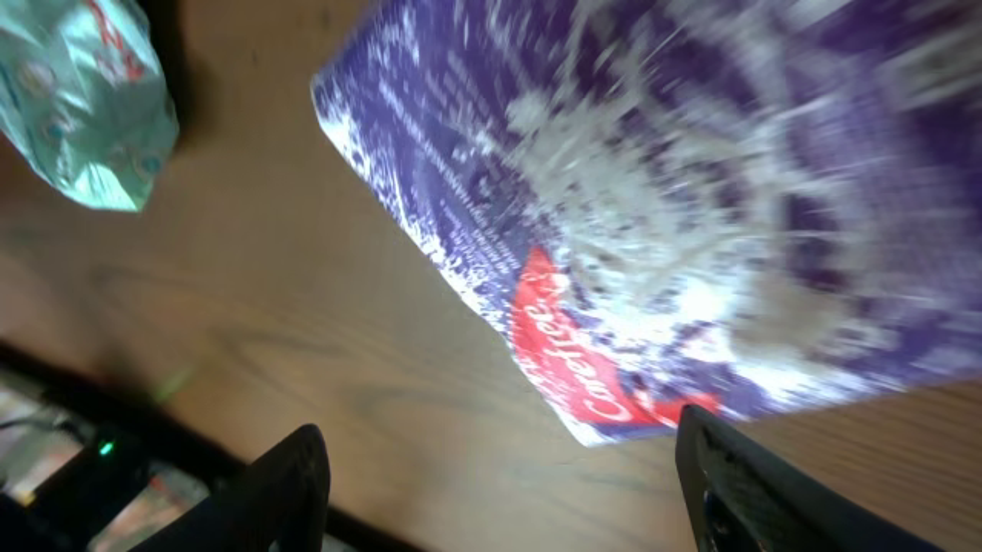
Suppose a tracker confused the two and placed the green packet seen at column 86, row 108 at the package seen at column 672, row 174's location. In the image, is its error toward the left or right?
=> Right
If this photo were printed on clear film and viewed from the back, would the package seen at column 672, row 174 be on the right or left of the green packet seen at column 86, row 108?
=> Left
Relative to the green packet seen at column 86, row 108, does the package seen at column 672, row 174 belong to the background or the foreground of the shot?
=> The foreground
